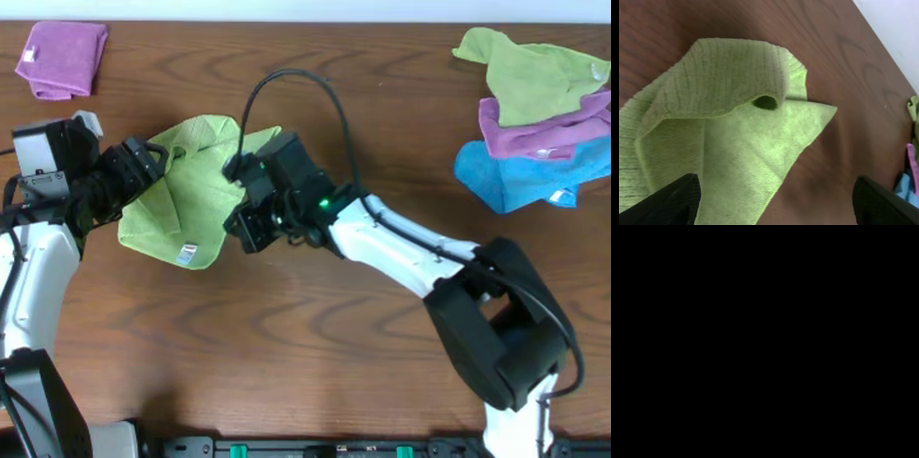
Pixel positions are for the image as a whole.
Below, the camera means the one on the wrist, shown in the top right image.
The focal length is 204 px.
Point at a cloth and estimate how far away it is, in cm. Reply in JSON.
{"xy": [730, 144], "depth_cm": 22.2}
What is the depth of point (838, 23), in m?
0.36
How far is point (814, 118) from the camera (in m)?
0.29
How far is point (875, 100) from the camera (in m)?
0.44
